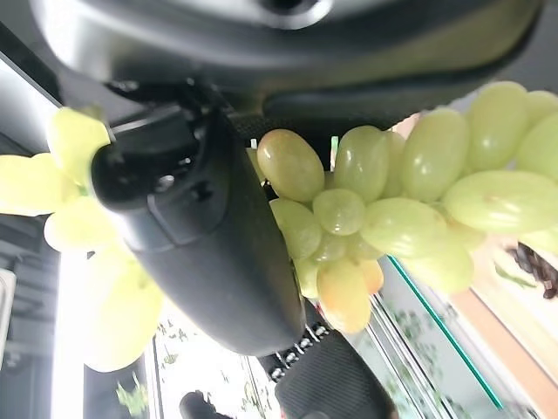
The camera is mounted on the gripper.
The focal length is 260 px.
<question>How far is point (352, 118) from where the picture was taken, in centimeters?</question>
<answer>~8.4 cm</answer>
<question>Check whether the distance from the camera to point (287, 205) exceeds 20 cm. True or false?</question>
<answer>false</answer>
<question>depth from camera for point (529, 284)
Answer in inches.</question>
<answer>~20.1 in</answer>
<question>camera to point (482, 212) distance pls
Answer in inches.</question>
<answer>~3.1 in</answer>
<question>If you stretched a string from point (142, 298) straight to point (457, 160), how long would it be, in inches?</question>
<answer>~4.6 in</answer>
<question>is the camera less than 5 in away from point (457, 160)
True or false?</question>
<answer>true</answer>
